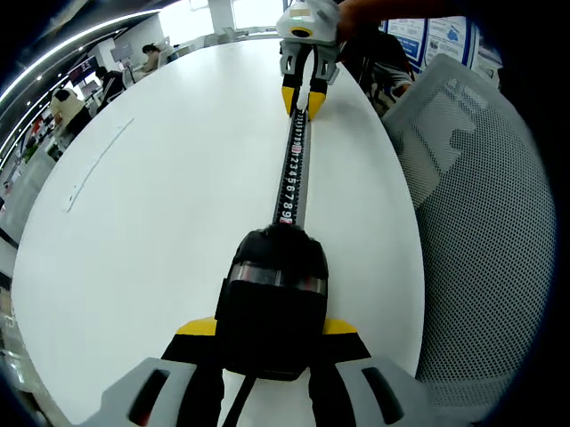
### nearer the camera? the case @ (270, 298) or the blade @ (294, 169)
The case

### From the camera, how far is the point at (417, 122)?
Approximately 203 millimeters

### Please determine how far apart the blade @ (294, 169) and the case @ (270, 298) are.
Approximately 152 millimeters

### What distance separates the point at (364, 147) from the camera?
Approximately 224 millimeters

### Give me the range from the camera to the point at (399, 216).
Approximately 174 millimeters

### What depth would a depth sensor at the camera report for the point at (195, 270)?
Approximately 159 millimeters

